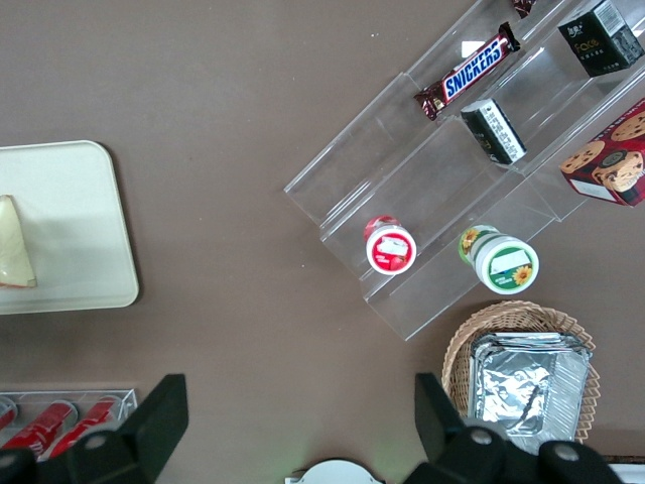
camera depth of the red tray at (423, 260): No red tray in view.
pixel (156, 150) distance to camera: 58.0 cm.
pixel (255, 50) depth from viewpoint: 54.0 cm.
